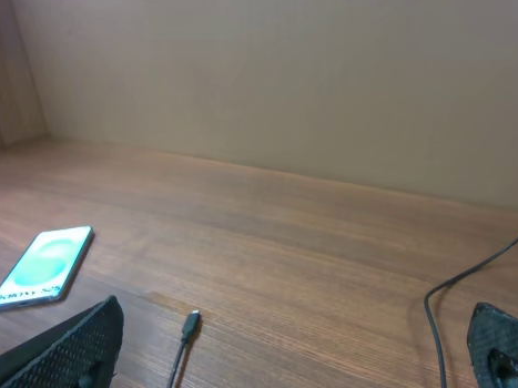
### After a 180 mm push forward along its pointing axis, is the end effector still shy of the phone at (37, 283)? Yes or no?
Yes

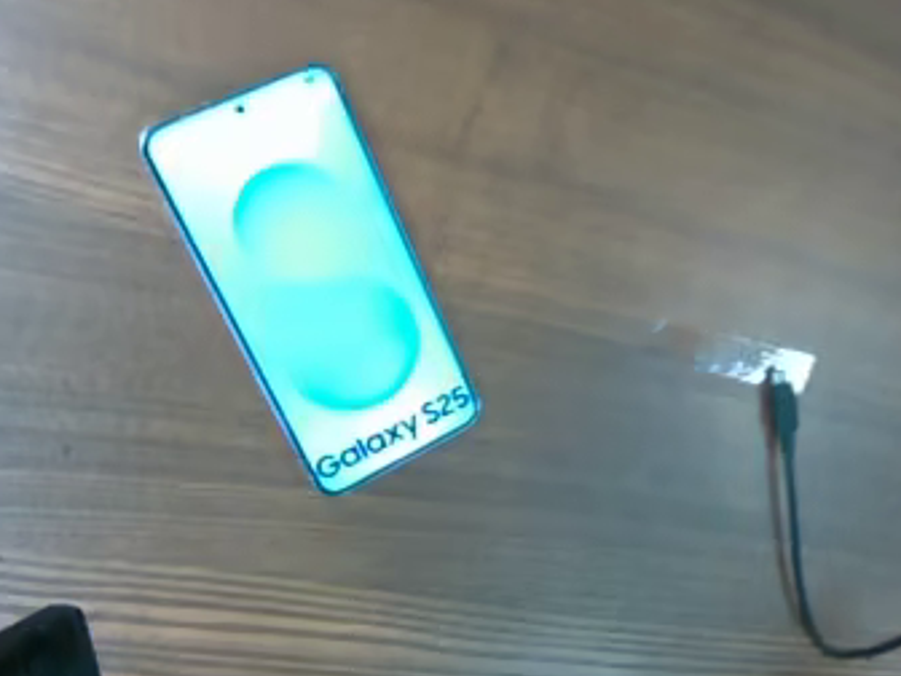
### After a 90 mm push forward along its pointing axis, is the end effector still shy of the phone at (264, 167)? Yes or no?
Yes

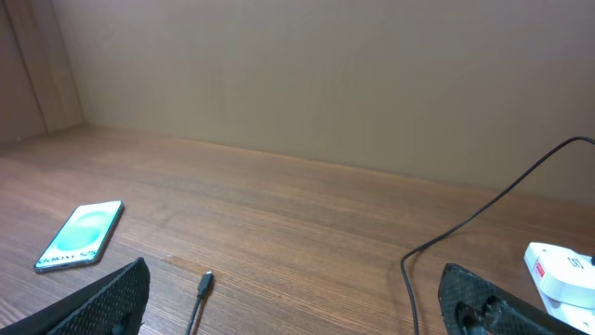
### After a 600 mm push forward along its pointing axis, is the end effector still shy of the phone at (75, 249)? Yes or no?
No

